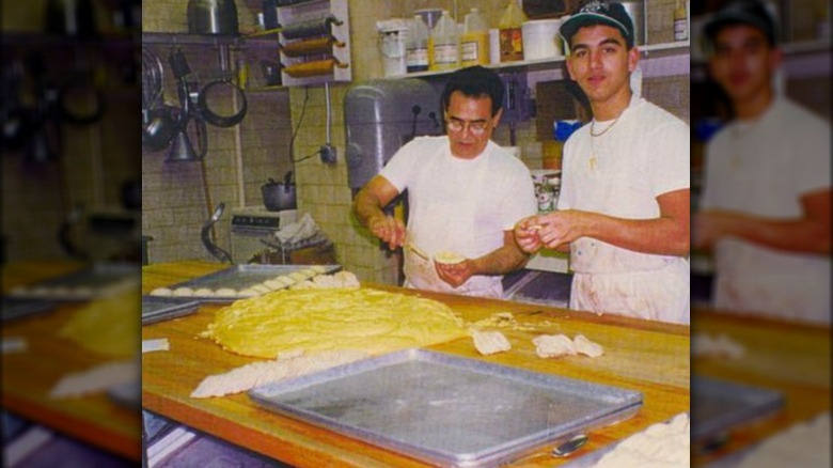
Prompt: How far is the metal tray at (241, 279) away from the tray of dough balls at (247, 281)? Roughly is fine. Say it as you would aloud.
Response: two centimetres

